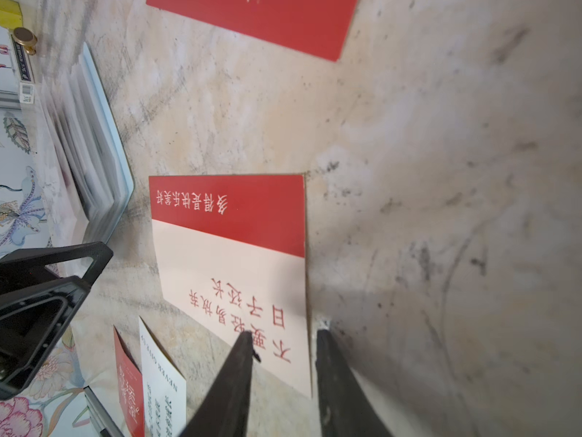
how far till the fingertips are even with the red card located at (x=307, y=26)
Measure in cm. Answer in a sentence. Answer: Measured along the approach axis, the fingertips are short of the red card located at (x=307, y=26) by 3.8 centimetres.
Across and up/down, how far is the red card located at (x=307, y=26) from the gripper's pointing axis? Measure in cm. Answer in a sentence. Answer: It's 0.7 centimetres to the right and 10.3 centimetres up in the gripper's frame.
